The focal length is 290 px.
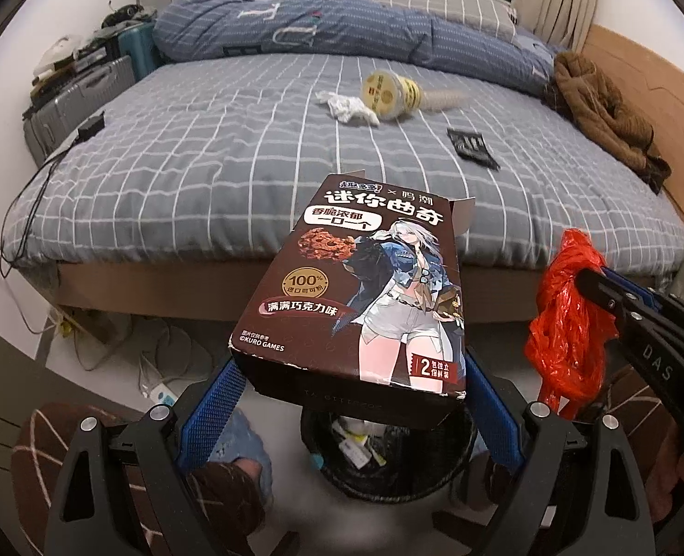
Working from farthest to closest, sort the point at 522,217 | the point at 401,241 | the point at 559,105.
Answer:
the point at 559,105, the point at 522,217, the point at 401,241

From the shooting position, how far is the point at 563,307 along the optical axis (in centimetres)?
13.0

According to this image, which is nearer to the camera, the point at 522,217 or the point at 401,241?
the point at 401,241

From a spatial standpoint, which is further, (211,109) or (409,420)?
(211,109)

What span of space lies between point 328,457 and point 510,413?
0.401 m

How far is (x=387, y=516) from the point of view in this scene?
0.487 meters

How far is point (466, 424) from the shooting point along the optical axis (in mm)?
395

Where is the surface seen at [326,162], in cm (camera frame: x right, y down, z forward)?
(-1.8, -12.8, 29.8)

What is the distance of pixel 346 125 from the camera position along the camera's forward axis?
0.377 meters

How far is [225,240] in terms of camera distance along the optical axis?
0.291m

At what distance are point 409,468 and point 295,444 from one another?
0.916 ft

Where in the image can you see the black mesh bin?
[388,475]

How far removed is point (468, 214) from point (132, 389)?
880mm

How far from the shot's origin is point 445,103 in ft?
1.429

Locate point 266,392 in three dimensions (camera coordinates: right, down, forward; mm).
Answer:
(-33, 50, 115)

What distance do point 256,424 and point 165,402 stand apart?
251 mm

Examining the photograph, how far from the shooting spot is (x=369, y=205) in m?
0.169

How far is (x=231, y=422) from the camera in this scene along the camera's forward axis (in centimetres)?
55.8

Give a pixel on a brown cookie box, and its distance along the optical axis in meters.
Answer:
(374, 291), 0.118 meters
